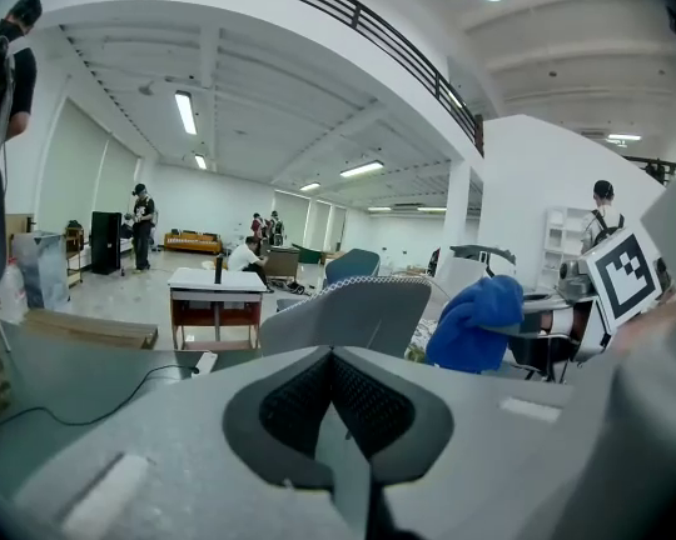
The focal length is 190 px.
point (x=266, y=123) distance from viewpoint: 8.1 feet
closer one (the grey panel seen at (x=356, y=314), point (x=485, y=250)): The grey panel seen at (x=356, y=314)
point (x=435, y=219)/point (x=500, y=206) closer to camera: Point (x=500, y=206)
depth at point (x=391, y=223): 18.3 feet
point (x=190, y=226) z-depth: 14.1 feet
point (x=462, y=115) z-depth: 7.8 feet
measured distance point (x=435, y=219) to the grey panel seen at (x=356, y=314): 18.5 feet
